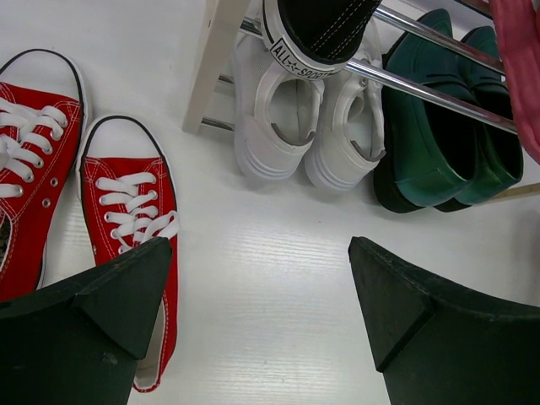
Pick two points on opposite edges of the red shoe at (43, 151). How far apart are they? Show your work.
Physical size ≈ 19.7 cm
Edges: (43, 50), (43, 264)
Apparent size = 264 - 50 = 214 px
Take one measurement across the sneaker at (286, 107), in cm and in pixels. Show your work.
Physical size ≈ 8.9 cm
Edges: (235, 107), (318, 107)
Apparent size = 318 - 235 = 83 px
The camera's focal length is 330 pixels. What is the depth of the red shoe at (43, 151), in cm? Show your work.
Distance = focal length * physical size / apparent size = 330 * 19.7 / 214 = 30.4 cm
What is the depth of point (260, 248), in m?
0.39
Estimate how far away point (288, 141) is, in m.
0.30
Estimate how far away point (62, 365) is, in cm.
7.5
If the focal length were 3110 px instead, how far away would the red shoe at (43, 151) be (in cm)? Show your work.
Distance = focal length * physical size / apparent size = 3110 * 19.7 / 214 = 286.3 cm
